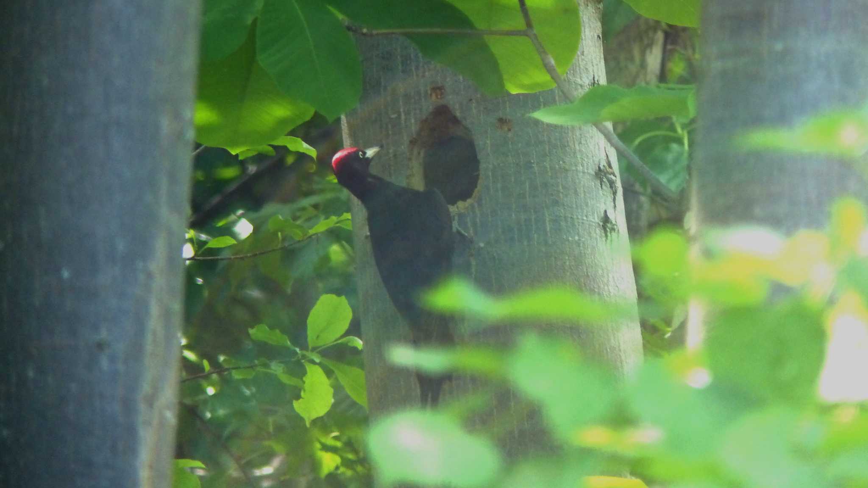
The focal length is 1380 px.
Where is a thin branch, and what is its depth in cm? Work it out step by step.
Pixel: (434, 30)
Edge pixels: (347, 29), (526, 32)
Apparent span = √((526 − 347)² + (32 − 29)²) = 179 px
Physical span ≈ 24.5 cm
Distance from the camera = focal length × physical span ÷ apparent span = 1380 × 24.5 ÷ 179 = 188.9 cm
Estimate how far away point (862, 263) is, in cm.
104.3
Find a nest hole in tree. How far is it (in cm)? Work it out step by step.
Pixel: (444, 156)
Edge pixels: (431, 110), (457, 202)
Apparent span = √((457 − 431)² + (202 − 110)²) = 96 px
Physical span ≈ 14.8 cm
Distance from the camera = focal length × physical span ÷ apparent span = 1380 × 14.8 ÷ 96 = 212.8 cm
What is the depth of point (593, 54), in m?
2.18
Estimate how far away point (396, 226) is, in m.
2.05
